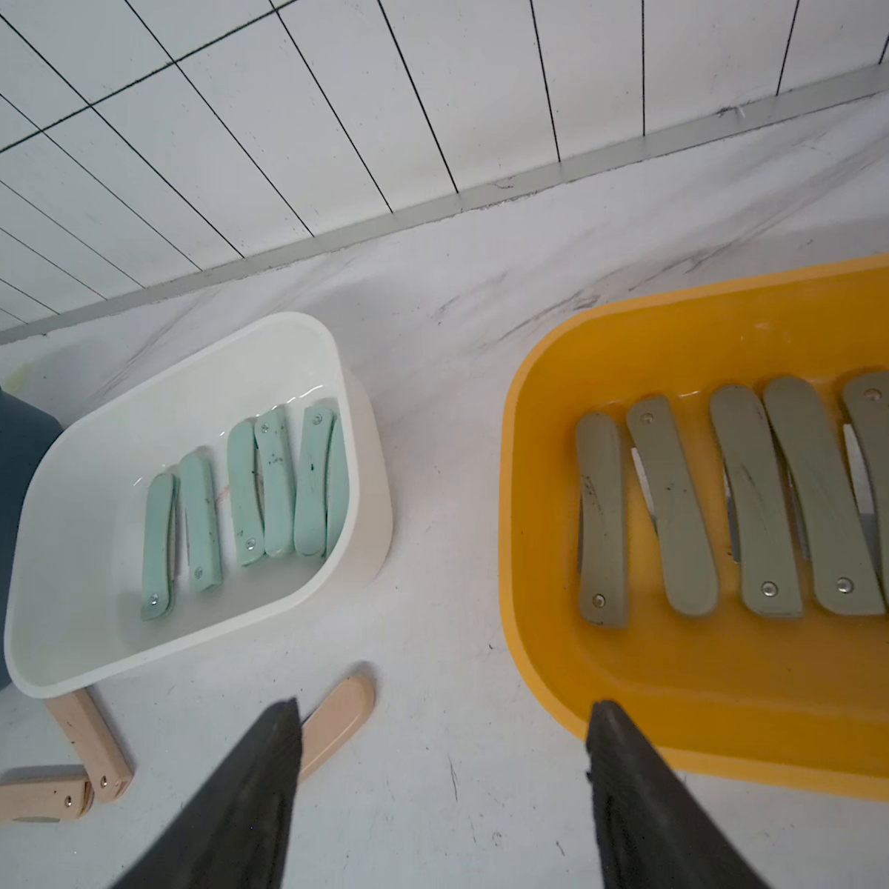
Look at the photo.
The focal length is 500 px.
**Estimate how much forward motion is left before the fingertips draw even with the yellow box located at (535,617).
A) 0.199 m
B) 0.094 m**
B) 0.094 m

**can u tell if the yellow box located at (535,617) is left or right of gripper
A) right
B) left**
A) right

